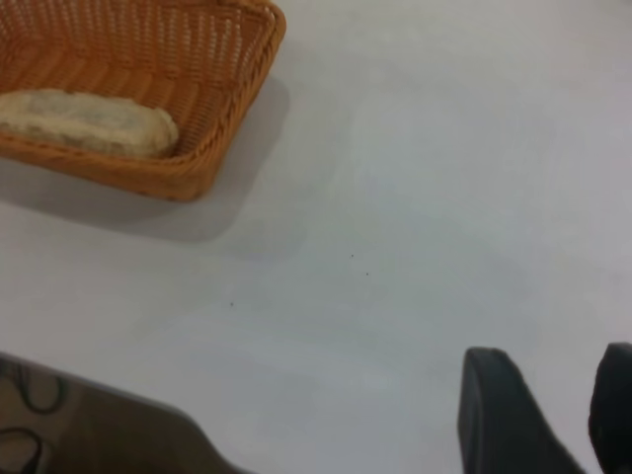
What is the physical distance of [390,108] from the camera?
576 millimetres

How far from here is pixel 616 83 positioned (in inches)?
23.62

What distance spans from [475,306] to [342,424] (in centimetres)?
14.0

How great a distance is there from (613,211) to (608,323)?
0.108 m

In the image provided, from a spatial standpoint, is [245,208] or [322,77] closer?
[245,208]

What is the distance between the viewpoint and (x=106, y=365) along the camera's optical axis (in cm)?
43.7

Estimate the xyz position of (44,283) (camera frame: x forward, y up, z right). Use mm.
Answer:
(470, -33, -207)

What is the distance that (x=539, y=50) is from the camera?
24.46 inches

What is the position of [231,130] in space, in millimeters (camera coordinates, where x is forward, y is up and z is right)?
(455, 84, -60)

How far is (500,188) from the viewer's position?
0.529 m

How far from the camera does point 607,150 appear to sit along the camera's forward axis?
55.5 cm

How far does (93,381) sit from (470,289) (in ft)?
0.958

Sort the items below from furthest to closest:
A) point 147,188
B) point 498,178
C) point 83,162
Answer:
1. point 498,178
2. point 147,188
3. point 83,162

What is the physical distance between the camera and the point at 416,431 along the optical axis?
0.419 metres

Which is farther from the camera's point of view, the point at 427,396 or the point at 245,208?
the point at 245,208

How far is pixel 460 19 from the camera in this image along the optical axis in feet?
2.114

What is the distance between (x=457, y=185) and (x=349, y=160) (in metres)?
0.098
